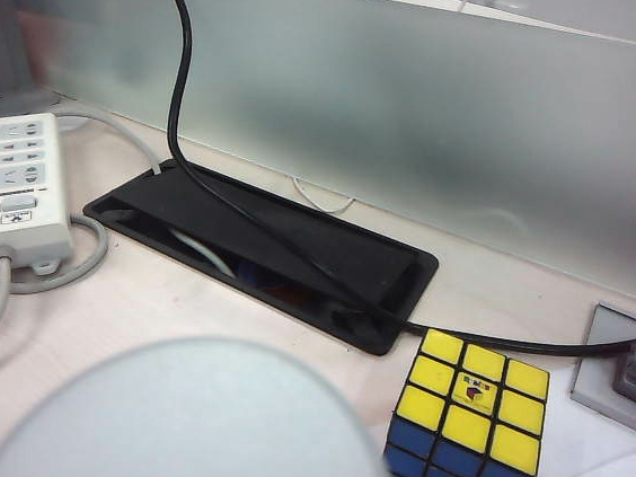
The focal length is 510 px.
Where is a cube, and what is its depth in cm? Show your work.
Position in the image: (467, 423)
Edges: (396, 406), (542, 427)
Span in pixels = sqrt((542 - 396)**2 + (427 - 406)**2) = 148 px
Actual span ~ 5.9 cm
Depth = focal length * actual span / span in pixels = 510 * 5.9 / 148 = 20.3 cm
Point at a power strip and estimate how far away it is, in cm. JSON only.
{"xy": [21, 185], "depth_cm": 36.7}
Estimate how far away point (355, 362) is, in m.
0.304
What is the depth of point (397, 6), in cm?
35.4
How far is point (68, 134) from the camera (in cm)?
52.1
